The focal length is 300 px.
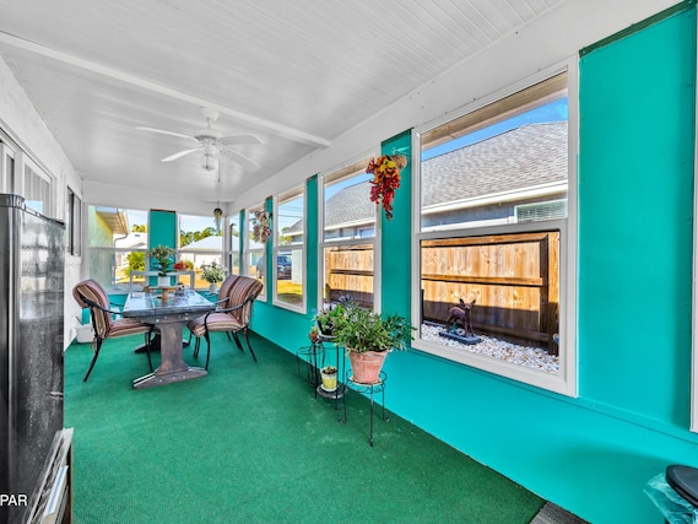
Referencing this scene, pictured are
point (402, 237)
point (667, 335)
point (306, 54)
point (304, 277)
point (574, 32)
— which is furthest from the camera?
point (304, 277)

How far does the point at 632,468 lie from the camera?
53.3 inches

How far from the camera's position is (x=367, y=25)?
5.39 ft

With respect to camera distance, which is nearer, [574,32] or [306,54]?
[574,32]

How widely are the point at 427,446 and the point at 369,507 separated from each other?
65 centimetres

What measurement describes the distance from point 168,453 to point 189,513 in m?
0.56

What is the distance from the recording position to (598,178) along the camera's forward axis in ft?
4.77

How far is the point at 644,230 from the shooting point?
4.37 ft

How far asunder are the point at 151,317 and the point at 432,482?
8.98 feet

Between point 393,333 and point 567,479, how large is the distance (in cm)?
112

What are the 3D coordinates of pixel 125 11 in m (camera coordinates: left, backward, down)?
(1.13, -1.48, -1.27)

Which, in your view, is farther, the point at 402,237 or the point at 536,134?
the point at 402,237

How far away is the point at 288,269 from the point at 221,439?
2342mm

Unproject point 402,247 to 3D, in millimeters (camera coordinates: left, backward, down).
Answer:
(-409, -2379, -113)

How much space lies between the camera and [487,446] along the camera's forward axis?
6.01ft

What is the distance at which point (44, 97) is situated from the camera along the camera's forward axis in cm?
230

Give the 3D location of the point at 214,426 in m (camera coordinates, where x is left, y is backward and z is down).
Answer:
(0.99, -2.16, 1.20)

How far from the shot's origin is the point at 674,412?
1.26 m

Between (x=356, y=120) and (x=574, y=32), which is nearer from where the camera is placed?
(x=574, y=32)

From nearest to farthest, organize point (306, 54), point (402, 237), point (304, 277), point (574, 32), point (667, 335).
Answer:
point (667, 335) < point (574, 32) < point (306, 54) < point (402, 237) < point (304, 277)

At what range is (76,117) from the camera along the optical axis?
262 cm

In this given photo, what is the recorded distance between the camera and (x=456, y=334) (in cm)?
208

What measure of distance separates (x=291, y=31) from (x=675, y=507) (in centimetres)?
266
